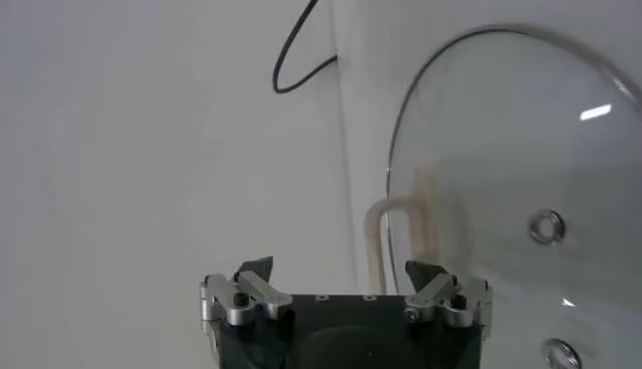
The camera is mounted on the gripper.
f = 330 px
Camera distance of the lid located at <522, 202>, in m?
About 0.167 metres.

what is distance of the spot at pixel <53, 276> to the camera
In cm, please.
About 49.2 centimetres.

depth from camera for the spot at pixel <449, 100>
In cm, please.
About 22.3 centimetres.

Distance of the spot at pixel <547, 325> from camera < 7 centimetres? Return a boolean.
False

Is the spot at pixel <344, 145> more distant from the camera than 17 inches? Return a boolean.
True

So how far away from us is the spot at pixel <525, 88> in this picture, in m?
About 0.158 metres.

